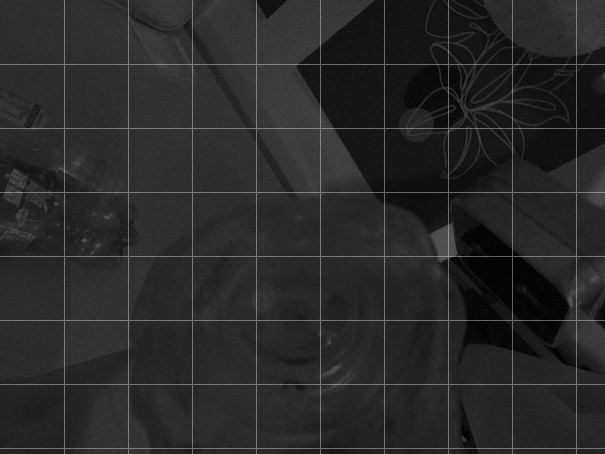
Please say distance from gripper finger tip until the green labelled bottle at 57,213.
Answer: 9.6 in
